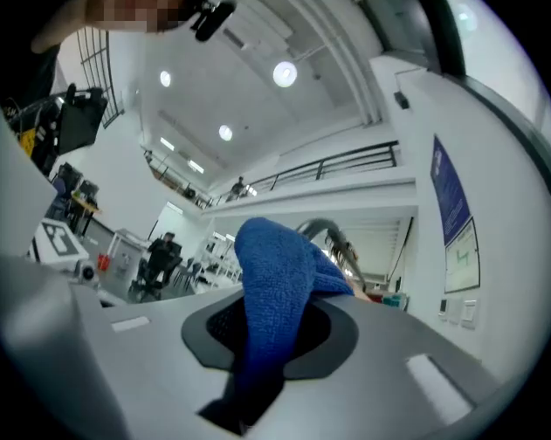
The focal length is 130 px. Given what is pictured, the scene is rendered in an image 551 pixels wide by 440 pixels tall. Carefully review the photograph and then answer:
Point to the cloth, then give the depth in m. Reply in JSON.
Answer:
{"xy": [271, 302], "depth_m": 0.058}

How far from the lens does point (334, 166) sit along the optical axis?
221.0 centimetres

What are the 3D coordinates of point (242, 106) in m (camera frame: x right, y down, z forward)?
(-1.079, -3.677, 3.436)

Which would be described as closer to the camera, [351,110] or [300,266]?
[300,266]

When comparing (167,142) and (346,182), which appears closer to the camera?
(346,182)

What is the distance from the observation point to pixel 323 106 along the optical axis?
9.612 ft

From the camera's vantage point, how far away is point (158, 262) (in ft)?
5.713

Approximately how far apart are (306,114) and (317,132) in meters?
0.793

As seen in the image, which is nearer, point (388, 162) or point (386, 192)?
point (386, 192)

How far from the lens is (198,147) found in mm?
5216

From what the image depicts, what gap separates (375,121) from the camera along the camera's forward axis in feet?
6.807

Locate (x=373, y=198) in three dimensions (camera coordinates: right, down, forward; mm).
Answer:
(1103, -239, 1282)

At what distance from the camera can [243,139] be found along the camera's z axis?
4535 mm

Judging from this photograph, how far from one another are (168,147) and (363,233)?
8444 millimetres

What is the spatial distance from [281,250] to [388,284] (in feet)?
16.028

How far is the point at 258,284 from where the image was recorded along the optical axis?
0.203 ft

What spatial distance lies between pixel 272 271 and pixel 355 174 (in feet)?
6.198

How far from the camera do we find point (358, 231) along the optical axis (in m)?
2.332
